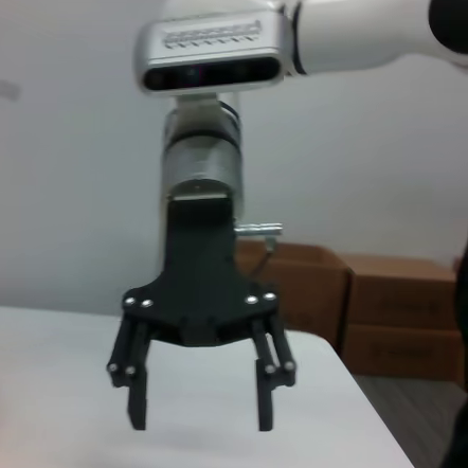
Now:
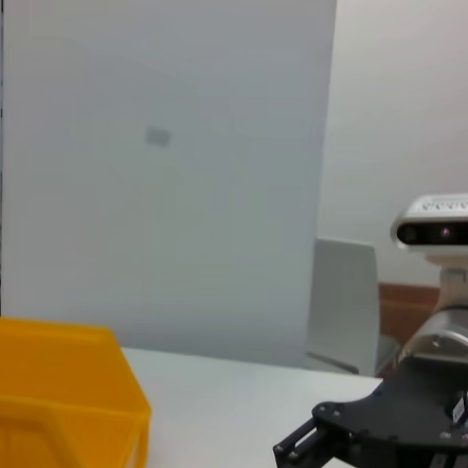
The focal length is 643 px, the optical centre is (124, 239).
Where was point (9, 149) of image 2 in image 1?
out of view
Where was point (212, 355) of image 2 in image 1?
[65, 311]
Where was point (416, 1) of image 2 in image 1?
out of view
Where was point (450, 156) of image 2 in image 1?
[301, 123]
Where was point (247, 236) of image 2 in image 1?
[98, 195]
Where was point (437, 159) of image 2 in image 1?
[290, 126]
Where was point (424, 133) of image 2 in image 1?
[279, 101]
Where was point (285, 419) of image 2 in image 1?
hidden
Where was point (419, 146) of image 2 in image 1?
[275, 114]
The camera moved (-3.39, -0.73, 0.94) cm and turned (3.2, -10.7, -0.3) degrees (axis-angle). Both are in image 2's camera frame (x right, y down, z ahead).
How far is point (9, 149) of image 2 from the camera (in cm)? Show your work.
In image 1: out of view, so can't triangulate
Depth by eye ≈ 82.1 cm
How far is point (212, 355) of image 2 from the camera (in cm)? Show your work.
In image 1: (65, 311)
Lens distortion: small
Corrected for the turn = (65, 311) rotated by (-3.2, 10.7, 0.3) degrees = (185, 348)
Disparity in x = 185 - 212 = -27 px
Pixels from centre = 185 - 124 = 61 px
Depth = (focal length × move right - pixels from centre × move ahead) / disparity = (643 × (-3.39) - 61 × 0.94) / (-27) = (-2179.77 - 57.34) / (-27) = -2237.11 / (-27) = 82.9 cm
